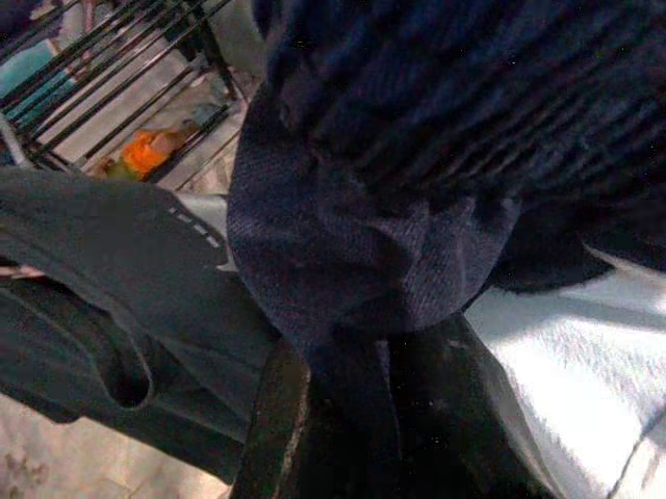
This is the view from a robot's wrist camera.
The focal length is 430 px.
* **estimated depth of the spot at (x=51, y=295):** 0.27 metres
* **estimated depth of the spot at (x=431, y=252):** 0.06 metres
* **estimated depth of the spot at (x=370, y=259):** 0.06 metres
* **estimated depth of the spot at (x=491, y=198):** 0.06 metres
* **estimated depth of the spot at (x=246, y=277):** 0.06 metres
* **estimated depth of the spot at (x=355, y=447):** 0.06 metres
